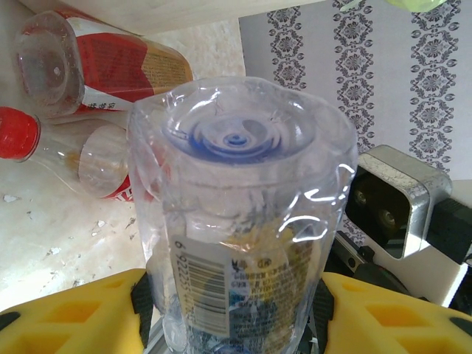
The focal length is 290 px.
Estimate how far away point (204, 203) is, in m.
0.061
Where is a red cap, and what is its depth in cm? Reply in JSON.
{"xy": [15, 133], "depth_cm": 16.7}
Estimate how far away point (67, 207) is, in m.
0.242
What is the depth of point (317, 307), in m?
0.089
